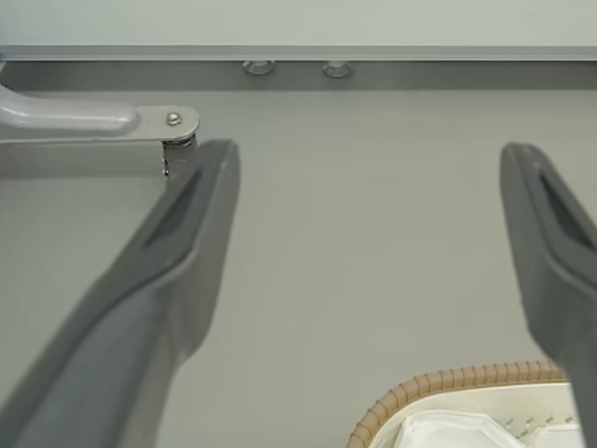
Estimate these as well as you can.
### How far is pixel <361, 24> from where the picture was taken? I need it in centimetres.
Approximately 68.2 centimetres.

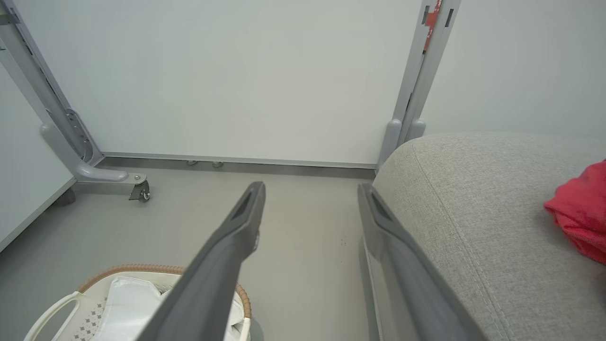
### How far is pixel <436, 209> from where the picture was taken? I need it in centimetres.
Approximately 28.2 centimetres.

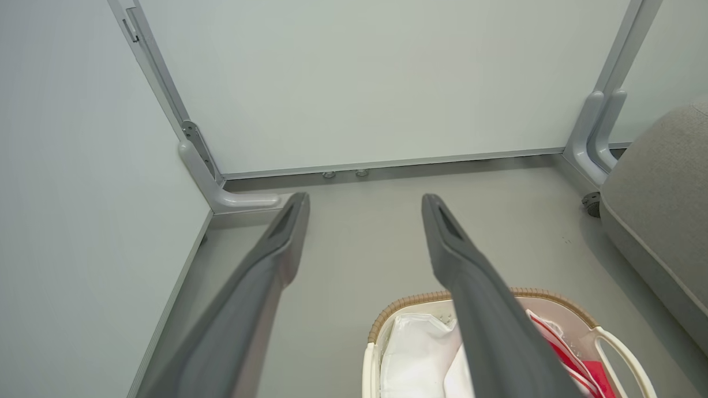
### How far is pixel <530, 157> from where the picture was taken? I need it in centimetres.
Approximately 83.8 centimetres.

